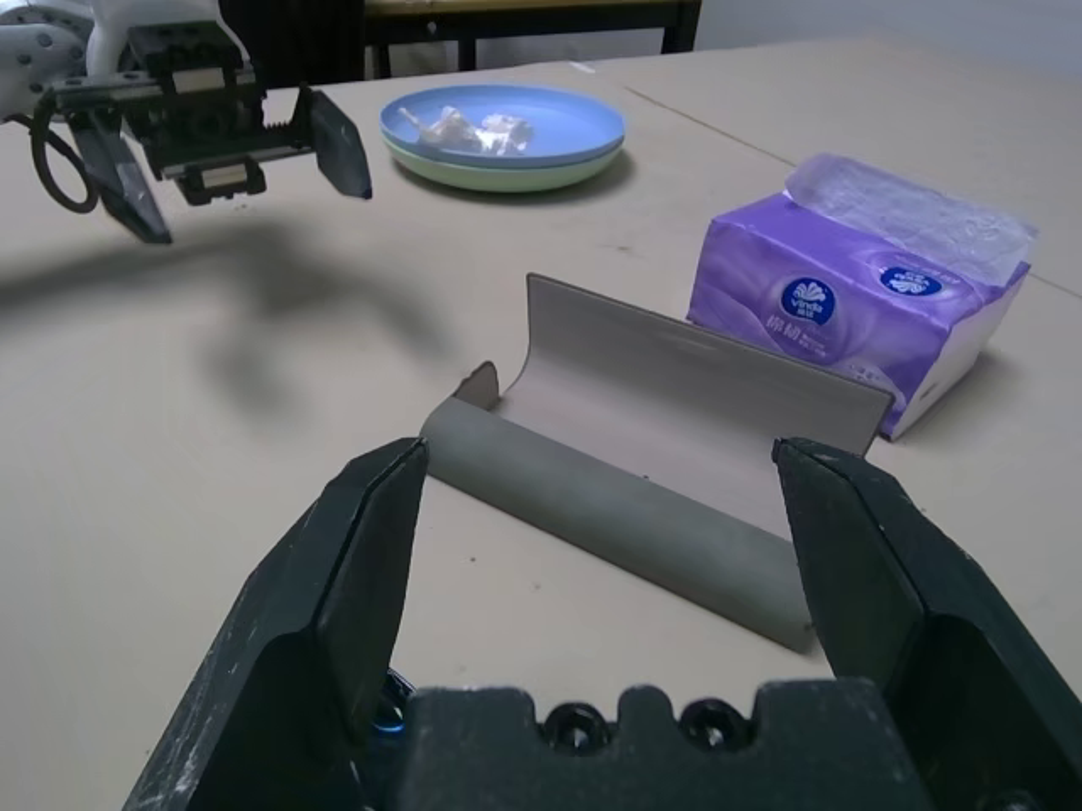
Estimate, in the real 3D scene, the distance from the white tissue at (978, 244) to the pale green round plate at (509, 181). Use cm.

About 28.7 centimeters apart.

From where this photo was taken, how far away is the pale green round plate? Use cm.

About 46.2 centimeters from the camera.

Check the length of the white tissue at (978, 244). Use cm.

Approximately 10.6 centimeters.

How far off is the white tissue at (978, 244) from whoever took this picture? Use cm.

Roughly 28.2 centimeters.

